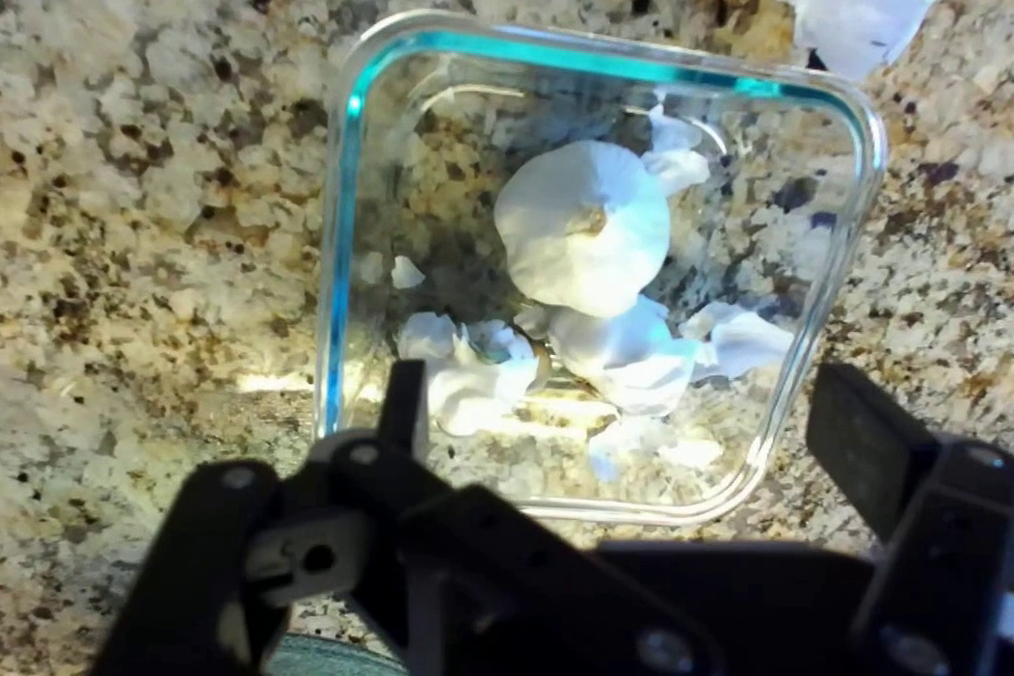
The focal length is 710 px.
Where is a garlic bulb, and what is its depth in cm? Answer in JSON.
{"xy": [582, 209], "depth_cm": 22.6}
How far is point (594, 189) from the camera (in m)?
0.23
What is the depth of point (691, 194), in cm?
27.5
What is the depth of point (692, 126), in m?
0.26
